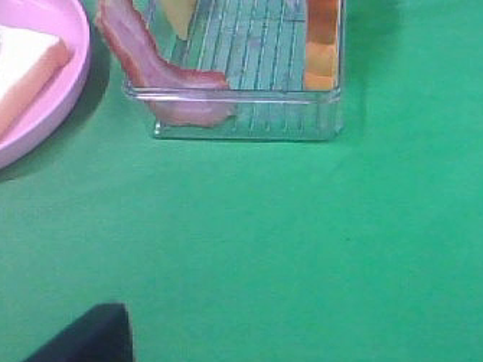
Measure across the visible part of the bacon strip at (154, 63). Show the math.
Physical size ≈ 10.0 cm
Endpoints: (97, 13), (219, 121)
Apparent size = √((219 − 97)² + (121 − 13)²) = 163 px
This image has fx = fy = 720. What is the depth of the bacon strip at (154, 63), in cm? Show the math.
Depth = focal length × physical size ÷ apparent size = 720 × 10.0 ÷ 163 = 44.2 cm
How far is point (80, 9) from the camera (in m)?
0.508
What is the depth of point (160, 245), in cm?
41.9
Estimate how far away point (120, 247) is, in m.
0.419
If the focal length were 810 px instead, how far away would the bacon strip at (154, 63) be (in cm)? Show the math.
Depth = focal length × physical size ÷ apparent size = 810 × 10.0 ÷ 163 = 49.7 cm
